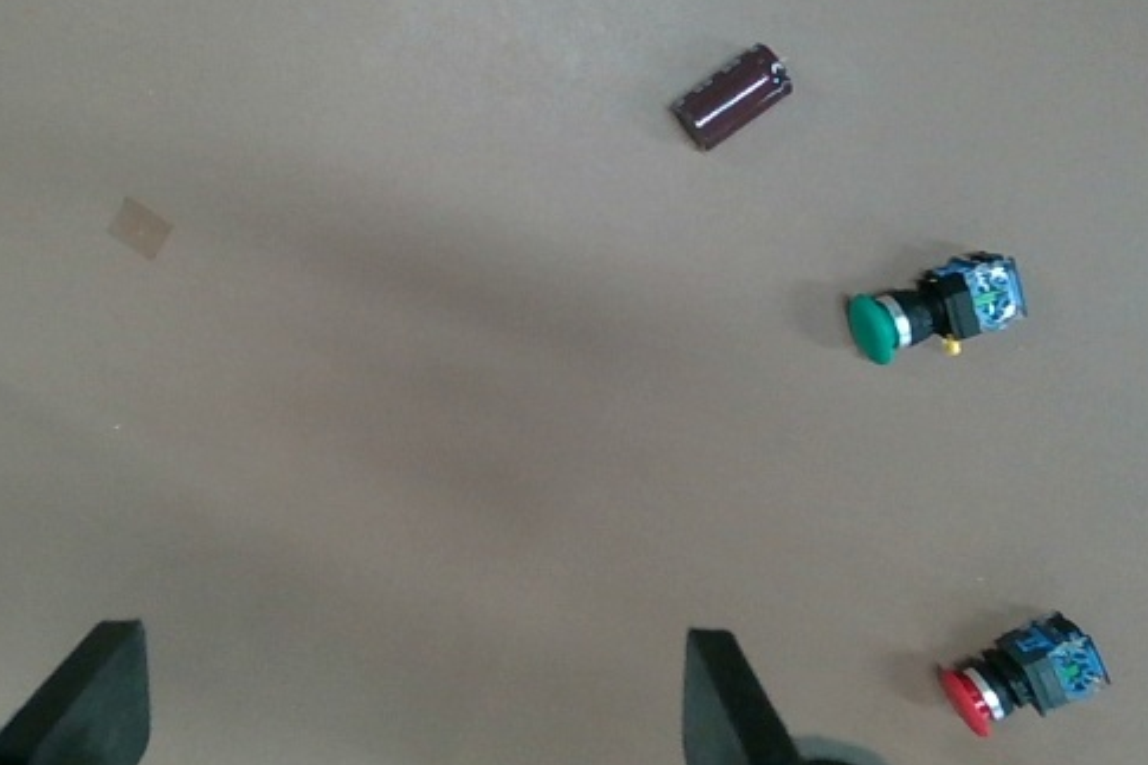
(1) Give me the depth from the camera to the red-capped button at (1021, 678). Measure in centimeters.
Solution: 50.5 cm.
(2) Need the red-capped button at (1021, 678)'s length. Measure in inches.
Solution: Somewhere around 3.2 in.
